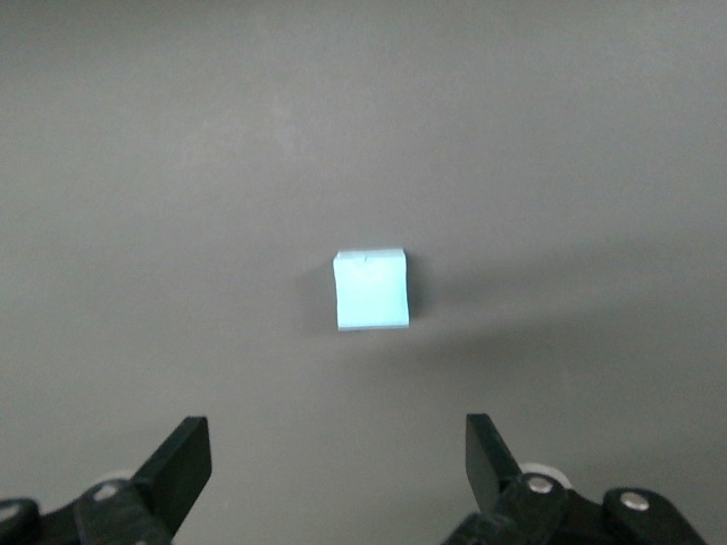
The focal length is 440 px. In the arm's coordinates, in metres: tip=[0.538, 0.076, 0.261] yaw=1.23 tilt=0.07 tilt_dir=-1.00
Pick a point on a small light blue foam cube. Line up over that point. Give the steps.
Small light blue foam cube: pixel (369, 275)
Where the gripper would land: (365, 316)
Offset right in the image ≈ 0.004 m
Offset up in the image ≈ 0.034 m
Image right, in the arm's axes = (cos(yaw), sin(yaw)) = (cos(1.23), sin(1.23)) = (0.334, 0.942)
Image up, in the arm's axes = (-sin(yaw), cos(yaw)) = (-0.942, 0.334)
Move = offset right × image right + offset up × image up = 0.004 × (0.334, 0.942) + 0.034 × (-0.942, 0.334) = (-0.031, 0.015) m
Target = tip + move = (0.538, 0.076) + (-0.031, 0.015) = (0.507, 0.091) m
Distance to move = √((-0.031)² + 0.015²) = 0.034 m
Lined up to begin with (within 0.02 m)? 0.034 ≥ 0.02, so no
